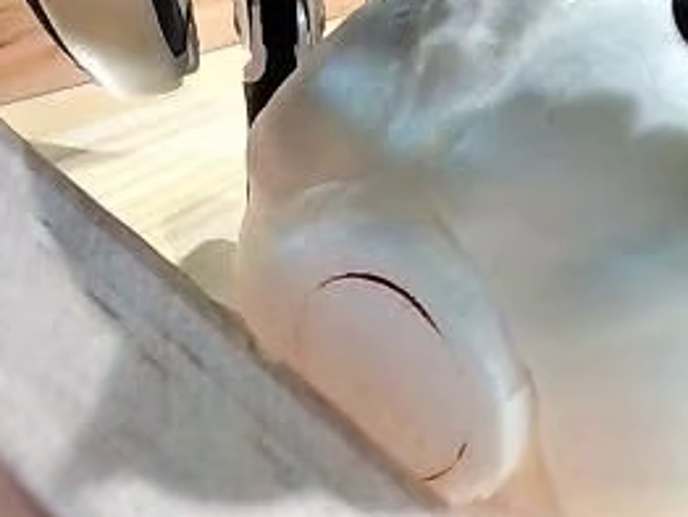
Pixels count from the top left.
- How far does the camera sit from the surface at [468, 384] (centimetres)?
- 6.8 cm
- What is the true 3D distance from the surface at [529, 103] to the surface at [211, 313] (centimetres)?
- 3.4 cm
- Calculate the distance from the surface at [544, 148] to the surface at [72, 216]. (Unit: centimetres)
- 4.2 cm
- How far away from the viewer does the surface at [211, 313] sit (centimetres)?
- 6.8 cm
